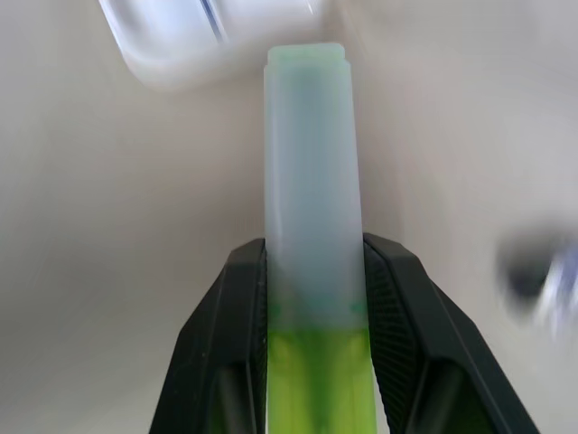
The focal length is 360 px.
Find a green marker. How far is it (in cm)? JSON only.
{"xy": [320, 393], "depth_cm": 7.6}
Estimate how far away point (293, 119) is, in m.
0.09
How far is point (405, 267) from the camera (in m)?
0.07
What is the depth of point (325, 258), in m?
0.08
